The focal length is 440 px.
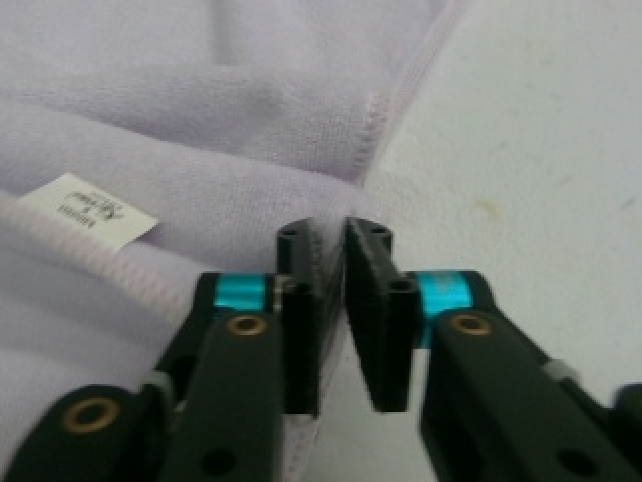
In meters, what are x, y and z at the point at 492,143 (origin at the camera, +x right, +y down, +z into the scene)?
(0.067, -0.039, 0.178)

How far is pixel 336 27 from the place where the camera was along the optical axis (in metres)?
0.197

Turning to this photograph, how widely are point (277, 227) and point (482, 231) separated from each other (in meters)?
0.076

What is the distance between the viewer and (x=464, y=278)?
0.084 meters

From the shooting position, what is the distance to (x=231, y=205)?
0.123 metres

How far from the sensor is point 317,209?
4.94 inches

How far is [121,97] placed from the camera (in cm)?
14.6

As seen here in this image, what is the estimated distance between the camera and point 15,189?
0.388 feet

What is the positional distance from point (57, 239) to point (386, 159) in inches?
4.51

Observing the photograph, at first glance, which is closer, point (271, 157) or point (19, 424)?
point (19, 424)

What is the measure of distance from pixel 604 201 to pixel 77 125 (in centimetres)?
18.8

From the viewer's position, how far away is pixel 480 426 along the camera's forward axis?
5.7 cm

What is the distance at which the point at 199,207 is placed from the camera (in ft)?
0.405

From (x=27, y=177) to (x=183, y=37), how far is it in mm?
98

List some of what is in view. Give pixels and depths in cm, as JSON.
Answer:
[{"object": "small white label", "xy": [89, 213], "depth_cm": 11.4}]

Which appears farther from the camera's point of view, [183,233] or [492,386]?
[183,233]

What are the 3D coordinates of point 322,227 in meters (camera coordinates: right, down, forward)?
(0.000, -0.004, 0.121)

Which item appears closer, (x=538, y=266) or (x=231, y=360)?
(x=231, y=360)
